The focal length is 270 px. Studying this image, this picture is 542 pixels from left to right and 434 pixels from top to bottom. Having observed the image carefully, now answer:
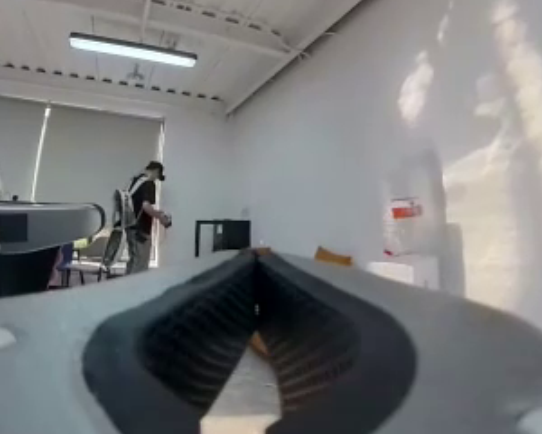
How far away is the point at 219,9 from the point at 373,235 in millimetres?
2245

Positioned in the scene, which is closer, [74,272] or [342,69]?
[342,69]

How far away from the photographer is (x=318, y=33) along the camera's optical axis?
2020 millimetres

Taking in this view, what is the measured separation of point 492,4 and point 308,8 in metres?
1.523

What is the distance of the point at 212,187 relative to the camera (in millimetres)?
3924

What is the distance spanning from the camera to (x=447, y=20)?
3.944 ft

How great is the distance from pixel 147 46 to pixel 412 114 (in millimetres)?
2193

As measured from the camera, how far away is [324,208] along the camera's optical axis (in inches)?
93.75

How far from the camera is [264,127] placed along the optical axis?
126.33 inches

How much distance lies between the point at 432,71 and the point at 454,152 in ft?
1.716

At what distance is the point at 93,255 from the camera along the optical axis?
10.310ft

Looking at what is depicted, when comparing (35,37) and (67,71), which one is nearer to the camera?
(35,37)

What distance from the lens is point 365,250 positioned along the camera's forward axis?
2.022m

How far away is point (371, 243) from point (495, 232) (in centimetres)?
85.1

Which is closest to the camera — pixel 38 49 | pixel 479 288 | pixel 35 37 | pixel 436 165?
pixel 479 288

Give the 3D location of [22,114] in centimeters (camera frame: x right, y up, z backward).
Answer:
(-343.1, 110.1, -274.0)

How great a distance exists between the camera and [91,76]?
285.7 centimetres

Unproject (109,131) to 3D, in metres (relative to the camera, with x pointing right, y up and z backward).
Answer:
(-2.307, 1.079, -3.364)

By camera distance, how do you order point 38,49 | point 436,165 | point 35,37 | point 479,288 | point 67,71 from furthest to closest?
point 67,71, point 38,49, point 35,37, point 436,165, point 479,288

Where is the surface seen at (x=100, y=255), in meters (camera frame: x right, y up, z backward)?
(-2.060, -0.595, -3.160)

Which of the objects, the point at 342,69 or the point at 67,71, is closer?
the point at 342,69

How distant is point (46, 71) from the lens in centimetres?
257.7

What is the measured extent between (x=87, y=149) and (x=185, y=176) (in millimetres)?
1437
